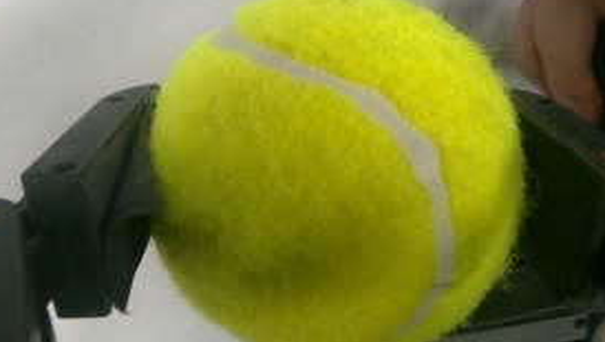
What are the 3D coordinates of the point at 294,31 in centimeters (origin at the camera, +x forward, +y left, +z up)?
(7.8, 0.1, 2.3)

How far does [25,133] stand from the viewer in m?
0.164

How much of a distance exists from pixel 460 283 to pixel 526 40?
0.128m

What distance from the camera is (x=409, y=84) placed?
74 mm

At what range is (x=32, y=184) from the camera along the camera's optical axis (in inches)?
2.82

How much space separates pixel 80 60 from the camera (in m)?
0.164

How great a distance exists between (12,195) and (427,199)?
15.3 cm

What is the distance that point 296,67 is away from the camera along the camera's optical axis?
77 millimetres

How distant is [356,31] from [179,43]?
0.377 feet

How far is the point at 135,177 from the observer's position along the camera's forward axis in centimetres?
8.7

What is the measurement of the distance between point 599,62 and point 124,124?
0.503ft

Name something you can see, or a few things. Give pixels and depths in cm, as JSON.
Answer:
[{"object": "tennis ball", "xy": [334, 175], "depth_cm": 7.4}]

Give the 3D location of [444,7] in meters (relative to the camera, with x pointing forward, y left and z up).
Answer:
(0.212, -0.064, 0.073)

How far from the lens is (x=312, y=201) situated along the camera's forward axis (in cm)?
7.5

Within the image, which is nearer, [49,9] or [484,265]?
[484,265]

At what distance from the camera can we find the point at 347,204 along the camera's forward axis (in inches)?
2.94

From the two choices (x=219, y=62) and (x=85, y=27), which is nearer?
(x=219, y=62)
